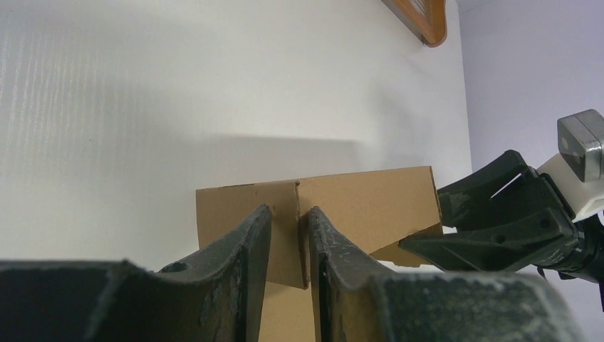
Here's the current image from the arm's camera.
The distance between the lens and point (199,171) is 8.0 inches.
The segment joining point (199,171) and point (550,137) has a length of 31.0 inches.
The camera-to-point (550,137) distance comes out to 26.7 inches.
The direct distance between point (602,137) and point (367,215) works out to 7.1 inches.
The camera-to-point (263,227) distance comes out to 4.7 inches.
